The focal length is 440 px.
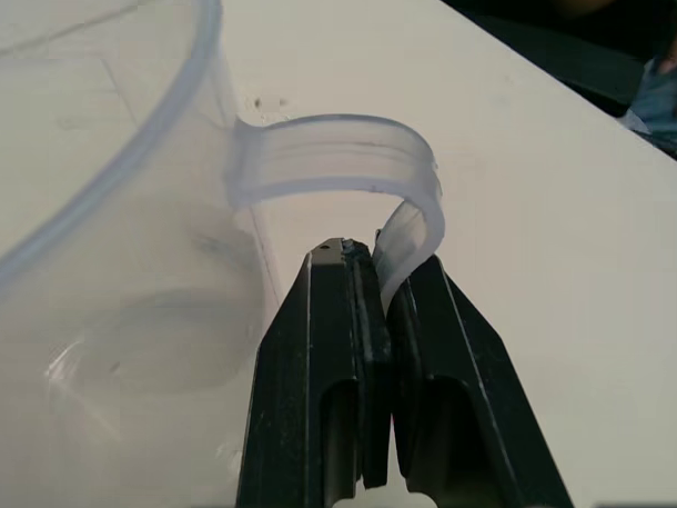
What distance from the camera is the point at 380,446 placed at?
62 mm

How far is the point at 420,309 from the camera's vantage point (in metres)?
0.063

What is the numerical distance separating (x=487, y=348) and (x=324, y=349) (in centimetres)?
2.2

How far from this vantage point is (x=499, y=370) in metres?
0.058

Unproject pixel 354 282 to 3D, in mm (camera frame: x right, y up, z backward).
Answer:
(2, -4, -67)

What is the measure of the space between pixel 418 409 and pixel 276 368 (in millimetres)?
20

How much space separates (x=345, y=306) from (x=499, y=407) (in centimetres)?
2.4

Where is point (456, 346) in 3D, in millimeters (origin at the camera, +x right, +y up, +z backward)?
(16, -12, -59)

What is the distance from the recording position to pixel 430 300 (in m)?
0.064

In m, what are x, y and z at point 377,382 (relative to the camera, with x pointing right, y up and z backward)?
(0.005, -0.017, -0.059)

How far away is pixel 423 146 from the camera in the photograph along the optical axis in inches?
2.66

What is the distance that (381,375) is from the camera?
0.059m

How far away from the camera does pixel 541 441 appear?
2.12 inches

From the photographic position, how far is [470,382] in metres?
0.055

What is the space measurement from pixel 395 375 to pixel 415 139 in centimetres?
3.6

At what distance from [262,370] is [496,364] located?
3.1cm

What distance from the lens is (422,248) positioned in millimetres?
66
